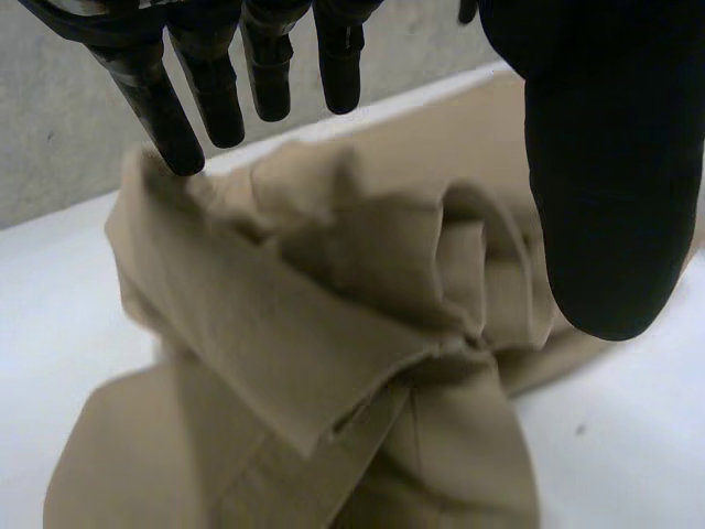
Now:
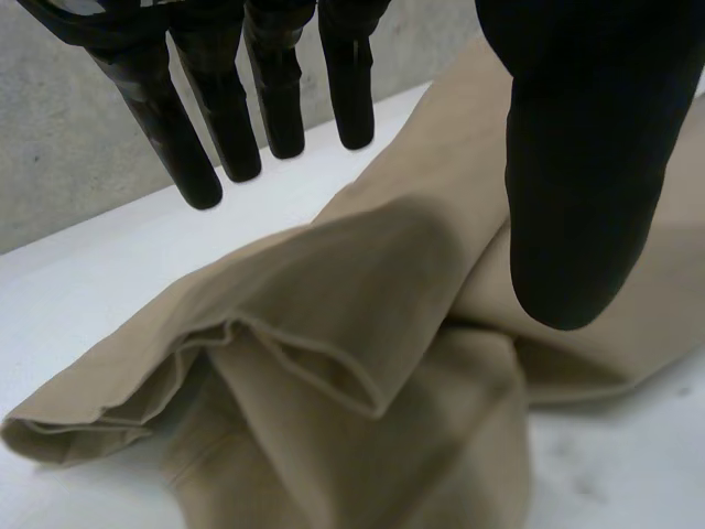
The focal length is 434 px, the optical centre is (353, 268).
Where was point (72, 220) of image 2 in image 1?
[79, 198]
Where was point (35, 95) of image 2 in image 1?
[50, 75]
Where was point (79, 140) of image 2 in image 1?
[90, 121]
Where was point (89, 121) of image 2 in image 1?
[101, 103]
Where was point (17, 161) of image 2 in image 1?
[30, 138]
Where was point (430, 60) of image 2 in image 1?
[443, 60]
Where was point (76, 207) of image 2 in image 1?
[84, 185]
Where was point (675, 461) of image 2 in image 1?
[589, 487]
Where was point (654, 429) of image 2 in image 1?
[577, 456]
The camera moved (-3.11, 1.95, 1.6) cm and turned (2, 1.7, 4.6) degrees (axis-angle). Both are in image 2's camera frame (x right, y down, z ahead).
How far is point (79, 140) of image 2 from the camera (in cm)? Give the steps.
Same point in image 1: (90, 121)
Lens distortion: small
With the camera's turn undone = (90, 121) rotated by (-2, -1.7, -4.6) degrees = (64, 157)
Parallax in y = 157 - 140 = 17 px
Pixels from centre = 157 - 268 = -111 px
Depth = (focal length * move down - pixels from centre * move ahead) / parallax = (434 * 1.95 - (-111) * 1.6) / 17 = (846.3 - (-177.6)) / 17 = 1023.9 / 17 = 60.2 cm
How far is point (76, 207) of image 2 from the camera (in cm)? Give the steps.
Same point in image 1: (84, 185)
Lens distortion: small
With the camera's turn undone = (84, 185) rotated by (-2, -1.7, -4.6) degrees = (62, 222)
Parallax in y = 222 - 207 = 15 px
Pixels from centre = 222 - 268 = -46 px
Depth = (focal length * move down - pixels from centre * move ahead) / parallax = (434 * 1.95 - (-46) * 1.6) / 15 = (846.3 - (-73.6)) / 15 = 919.9 / 15 = 61.3 cm
